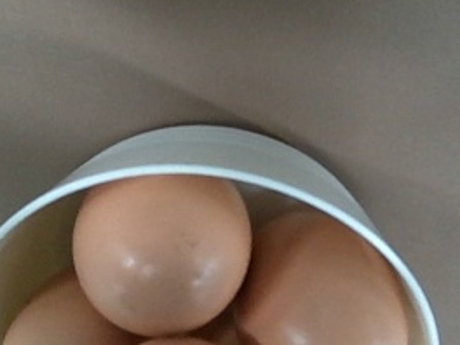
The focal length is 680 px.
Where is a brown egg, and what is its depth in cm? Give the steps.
Pixel: (161, 241)
Edge pixels: (74, 256), (248, 256)
Apparent span = 248 - 74 = 174 px
Physical span ≈ 3.9 cm
Distance = focal length * physical span / apparent span = 680 * 3.9 / 174 = 15.2 cm
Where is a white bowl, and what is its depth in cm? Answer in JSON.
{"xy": [277, 176], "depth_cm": 14.5}
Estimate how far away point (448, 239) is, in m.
0.194
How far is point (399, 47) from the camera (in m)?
0.166
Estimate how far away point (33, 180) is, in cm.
19.6
